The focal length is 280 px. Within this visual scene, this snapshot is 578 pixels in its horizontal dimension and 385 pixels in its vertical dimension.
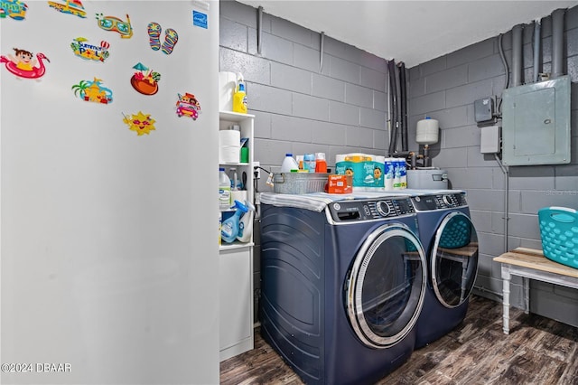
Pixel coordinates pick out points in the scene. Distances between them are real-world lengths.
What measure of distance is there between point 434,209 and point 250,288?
137 cm

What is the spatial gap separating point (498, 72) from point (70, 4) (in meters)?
3.12

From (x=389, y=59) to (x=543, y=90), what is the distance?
1.40 m

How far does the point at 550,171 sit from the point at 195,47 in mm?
2793

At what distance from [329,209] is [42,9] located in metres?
1.21

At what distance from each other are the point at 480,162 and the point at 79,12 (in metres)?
3.09

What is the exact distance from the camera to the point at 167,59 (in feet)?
2.87

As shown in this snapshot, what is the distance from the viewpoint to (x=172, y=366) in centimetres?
91

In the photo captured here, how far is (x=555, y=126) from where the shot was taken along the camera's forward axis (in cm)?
216

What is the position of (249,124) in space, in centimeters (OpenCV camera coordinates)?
(-27, -47, 193)

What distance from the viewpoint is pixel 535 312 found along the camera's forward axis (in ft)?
7.73

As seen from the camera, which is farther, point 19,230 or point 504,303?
point 504,303

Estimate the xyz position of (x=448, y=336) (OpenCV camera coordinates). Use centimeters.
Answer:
(117, 105, 204)

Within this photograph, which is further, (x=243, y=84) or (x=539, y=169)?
(x=539, y=169)

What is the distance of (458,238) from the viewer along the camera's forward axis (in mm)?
2039

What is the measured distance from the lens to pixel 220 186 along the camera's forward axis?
5.92 feet

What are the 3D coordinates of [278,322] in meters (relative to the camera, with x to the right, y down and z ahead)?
(-0.07, 0.85, 1.82)

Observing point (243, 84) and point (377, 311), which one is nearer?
point (377, 311)

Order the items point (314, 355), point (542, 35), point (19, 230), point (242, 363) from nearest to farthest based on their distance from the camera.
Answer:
point (19, 230), point (314, 355), point (242, 363), point (542, 35)

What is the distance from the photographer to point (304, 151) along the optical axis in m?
2.47

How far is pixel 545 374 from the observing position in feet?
5.35

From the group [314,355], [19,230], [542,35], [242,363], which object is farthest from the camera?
[542,35]

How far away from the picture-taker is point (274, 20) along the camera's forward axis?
7.41 feet
